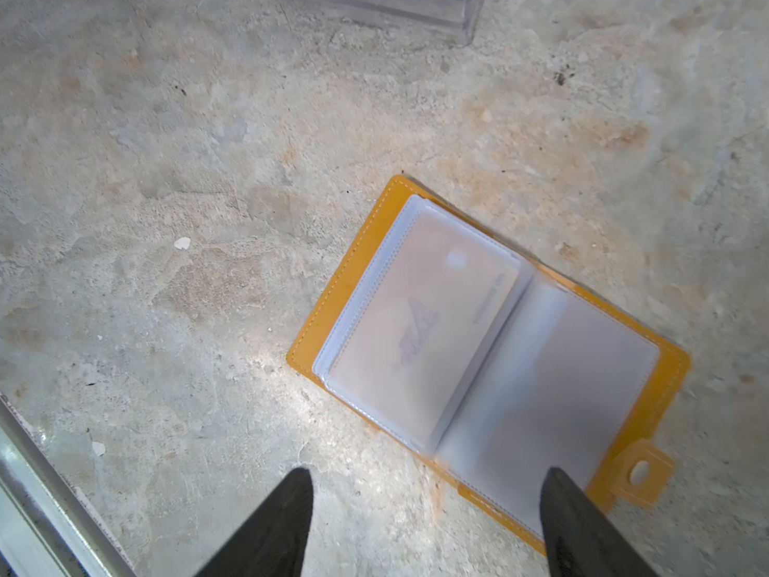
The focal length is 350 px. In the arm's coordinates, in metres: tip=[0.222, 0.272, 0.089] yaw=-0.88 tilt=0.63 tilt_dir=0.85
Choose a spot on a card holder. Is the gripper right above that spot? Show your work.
Card holder: pixel (483, 352)
Where the gripper would land: (432, 430)
Gap right in the image: about 0.023 m
Gap up in the image: about 0.033 m
Image right, in the arm's axes = (cos(yaw), sin(yaw)) = (cos(-0.88), sin(-0.88)) = (0.637, -0.771)
Image up, in the arm's axes = (-sin(yaw), cos(yaw)) = (0.771, 0.637)
Move = gap right * image right + gap up * image up = 0.023 * (0.637, -0.771) + 0.033 * (0.771, 0.637) = (0.040, 0.003) m
Target = tip + move = (0.222, 0.272) + (0.040, 0.003) = (0.262, 0.275) m
Length of the move = sqrt(0.040^2 + 0.003^2) = 0.040 m
Lined up (within 0.02 m)? 0.040 >= 0.02, so no
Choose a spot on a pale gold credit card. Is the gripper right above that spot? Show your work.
Pale gold credit card: pixel (418, 324)
Where the gripper would land: (432, 430)
Gap right in the image: about -0.006 m
Gap up in the image: about 0.044 m
Image right, in the arm's axes = (cos(yaw), sin(yaw)) = (cos(-0.88), sin(-0.88)) = (0.637, -0.771)
Image up, in the arm's axes = (-sin(yaw), cos(yaw)) = (0.771, 0.637)
Move = gap right * image right + gap up * image up = -0.006 * (0.637, -0.771) + 0.044 * (0.771, 0.637) = (0.030, 0.033) m
Target = tip + move = (0.222, 0.272) + (0.030, 0.033) = (0.252, 0.305) m
Length of the move = sqrt(0.030^2 + 0.033^2) = 0.045 m
Lined up (within 0.02 m)? 0.045 >= 0.02, so no
